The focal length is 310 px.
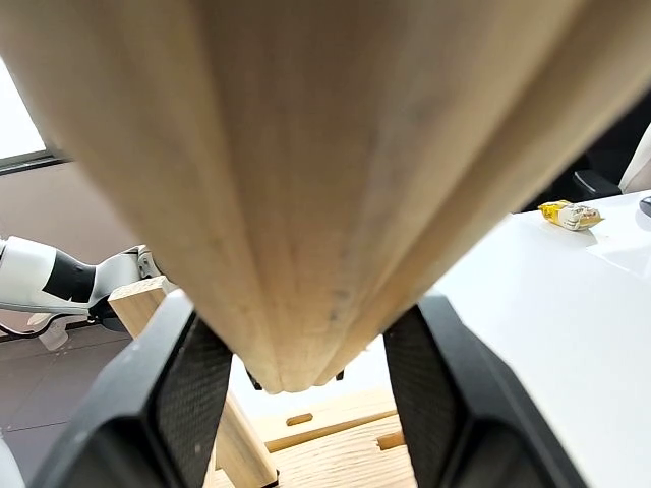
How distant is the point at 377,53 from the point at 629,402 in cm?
45.3

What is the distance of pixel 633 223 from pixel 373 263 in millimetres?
824

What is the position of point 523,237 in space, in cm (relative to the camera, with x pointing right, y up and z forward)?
(40.8, 4.8, 62.0)

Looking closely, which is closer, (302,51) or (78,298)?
(302,51)

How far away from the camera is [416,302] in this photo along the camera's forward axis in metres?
0.073

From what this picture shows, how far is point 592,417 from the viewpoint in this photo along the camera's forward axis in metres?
0.309

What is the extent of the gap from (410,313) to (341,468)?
27.5 centimetres

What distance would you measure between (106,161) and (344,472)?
12.47 inches

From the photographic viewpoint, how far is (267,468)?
27.1 centimetres

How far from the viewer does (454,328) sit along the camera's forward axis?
67 mm

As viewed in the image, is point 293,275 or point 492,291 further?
point 492,291

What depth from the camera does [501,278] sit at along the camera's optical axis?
20.40 inches

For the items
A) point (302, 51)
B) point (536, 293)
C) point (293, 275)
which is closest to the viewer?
point (302, 51)

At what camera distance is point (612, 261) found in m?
0.514

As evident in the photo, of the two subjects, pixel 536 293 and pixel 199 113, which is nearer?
pixel 199 113

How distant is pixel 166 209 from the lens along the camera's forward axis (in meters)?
0.046

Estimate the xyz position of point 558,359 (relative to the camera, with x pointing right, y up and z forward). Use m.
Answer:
(0.289, -0.119, 0.373)

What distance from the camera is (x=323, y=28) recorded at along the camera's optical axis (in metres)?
0.035

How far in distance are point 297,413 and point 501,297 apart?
0.355 m

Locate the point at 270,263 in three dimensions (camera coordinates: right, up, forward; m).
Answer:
(-0.009, 0.000, 0.054)

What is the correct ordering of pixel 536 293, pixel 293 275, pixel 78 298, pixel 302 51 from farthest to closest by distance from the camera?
1. pixel 536 293
2. pixel 78 298
3. pixel 293 275
4. pixel 302 51

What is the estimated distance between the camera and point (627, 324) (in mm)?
398

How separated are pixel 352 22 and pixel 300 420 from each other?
359 mm
